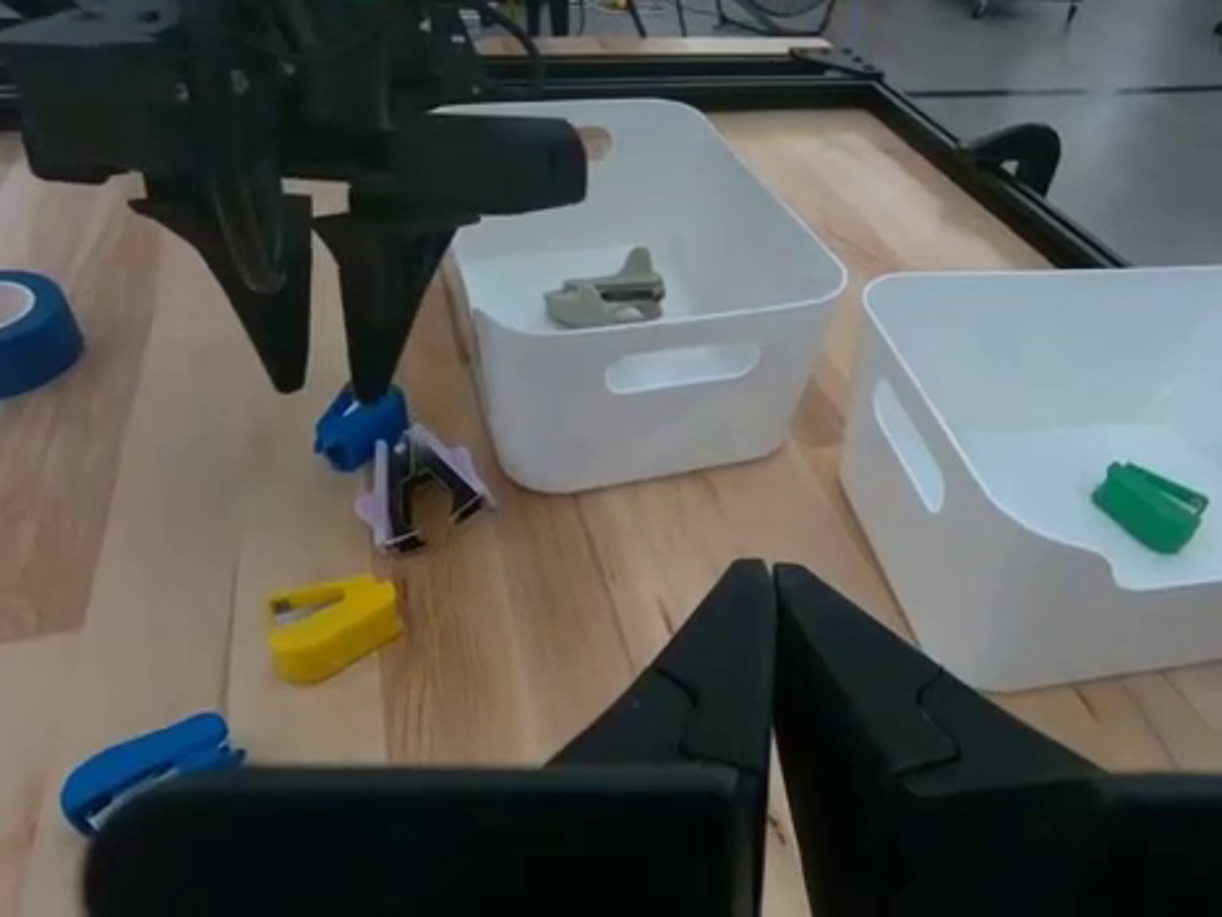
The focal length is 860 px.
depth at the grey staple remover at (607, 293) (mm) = 402
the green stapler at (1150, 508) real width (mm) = 27
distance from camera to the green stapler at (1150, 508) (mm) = 333
